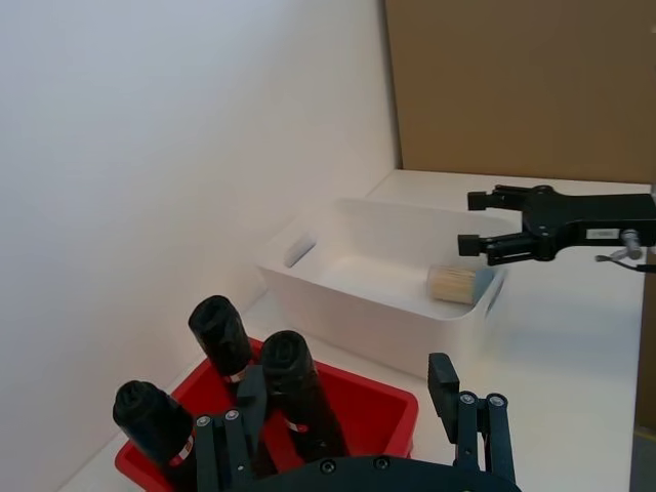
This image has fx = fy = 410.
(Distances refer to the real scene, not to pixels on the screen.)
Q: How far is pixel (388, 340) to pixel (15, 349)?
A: approx 0.370 metres
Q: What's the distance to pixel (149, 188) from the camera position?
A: Close to 0.472 metres.
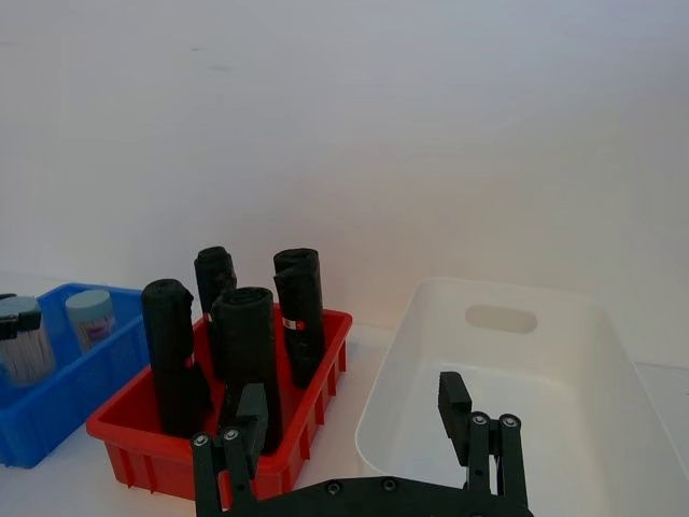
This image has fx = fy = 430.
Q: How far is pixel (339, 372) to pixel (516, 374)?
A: approx 0.208 metres
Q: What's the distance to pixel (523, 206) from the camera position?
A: Close to 0.501 metres.
